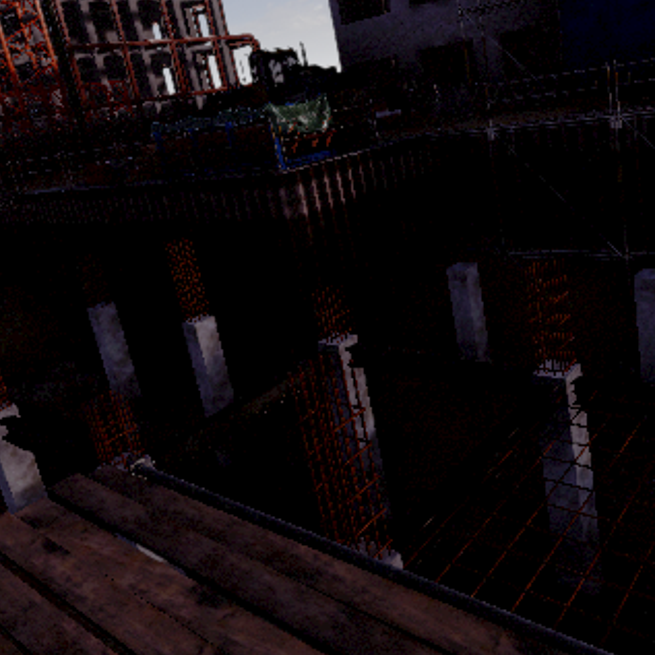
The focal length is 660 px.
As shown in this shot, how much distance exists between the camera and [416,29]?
89.1ft

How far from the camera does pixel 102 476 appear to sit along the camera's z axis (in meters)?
4.11

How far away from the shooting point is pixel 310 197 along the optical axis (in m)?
17.9

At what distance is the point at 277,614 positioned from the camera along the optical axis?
268 centimetres

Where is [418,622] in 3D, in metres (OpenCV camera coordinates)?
(0.35, 1.05, 2.49)

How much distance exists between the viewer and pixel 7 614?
10.1 ft

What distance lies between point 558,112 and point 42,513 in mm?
19707

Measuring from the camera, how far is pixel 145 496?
12.4 feet

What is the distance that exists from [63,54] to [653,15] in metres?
21.0

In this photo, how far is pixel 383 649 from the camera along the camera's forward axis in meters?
2.40

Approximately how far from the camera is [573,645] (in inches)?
88.9

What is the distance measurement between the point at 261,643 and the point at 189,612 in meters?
0.39

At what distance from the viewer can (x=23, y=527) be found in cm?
368

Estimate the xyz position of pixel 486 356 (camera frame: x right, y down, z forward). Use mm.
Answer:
(4513, 693, 18113)

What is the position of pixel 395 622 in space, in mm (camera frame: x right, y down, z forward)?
(270, 1053, 2520)

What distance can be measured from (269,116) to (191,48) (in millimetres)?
43118
